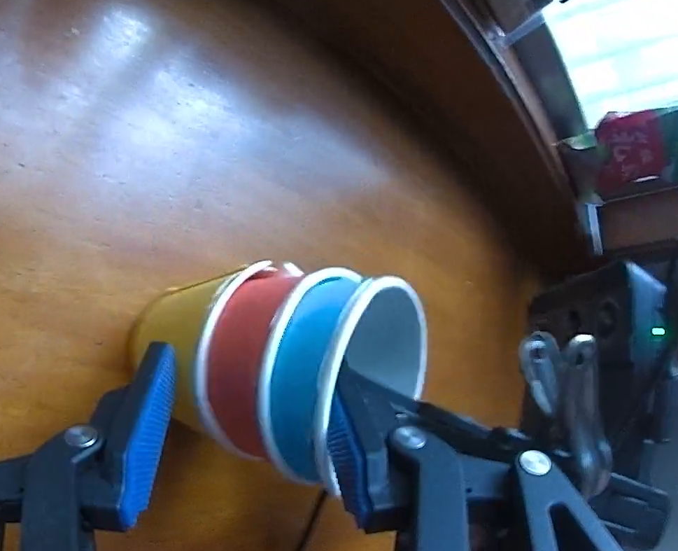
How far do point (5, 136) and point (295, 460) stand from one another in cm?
14.8

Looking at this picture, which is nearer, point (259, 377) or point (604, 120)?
point (259, 377)

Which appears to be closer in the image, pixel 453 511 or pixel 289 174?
pixel 453 511

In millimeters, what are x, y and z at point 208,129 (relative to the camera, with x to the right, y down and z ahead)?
(-61, -70, 191)

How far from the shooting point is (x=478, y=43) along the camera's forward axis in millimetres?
271

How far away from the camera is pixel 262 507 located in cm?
20.3

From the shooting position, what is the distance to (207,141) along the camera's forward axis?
190 millimetres

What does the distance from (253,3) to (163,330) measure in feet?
0.666

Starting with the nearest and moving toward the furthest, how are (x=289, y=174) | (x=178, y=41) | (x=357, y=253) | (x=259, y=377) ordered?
(x=259, y=377), (x=178, y=41), (x=289, y=174), (x=357, y=253)

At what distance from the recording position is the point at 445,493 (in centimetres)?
7.0

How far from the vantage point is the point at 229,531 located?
0.609 feet

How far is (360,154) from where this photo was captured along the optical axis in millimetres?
289

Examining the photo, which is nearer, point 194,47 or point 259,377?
point 259,377

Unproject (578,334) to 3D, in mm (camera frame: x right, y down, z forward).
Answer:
(119, 30, 187)

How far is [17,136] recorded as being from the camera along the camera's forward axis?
0.393ft

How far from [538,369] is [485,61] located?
216 millimetres

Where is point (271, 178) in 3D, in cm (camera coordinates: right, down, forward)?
(-3.5, -5.1, 22.1)

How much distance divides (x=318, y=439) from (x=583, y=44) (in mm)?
621

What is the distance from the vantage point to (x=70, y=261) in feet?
0.448

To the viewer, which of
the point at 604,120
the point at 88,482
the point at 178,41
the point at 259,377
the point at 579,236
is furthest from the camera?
the point at 579,236

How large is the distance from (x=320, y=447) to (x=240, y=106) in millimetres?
174

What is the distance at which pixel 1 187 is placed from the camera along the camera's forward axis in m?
0.116

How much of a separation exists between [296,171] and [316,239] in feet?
0.132
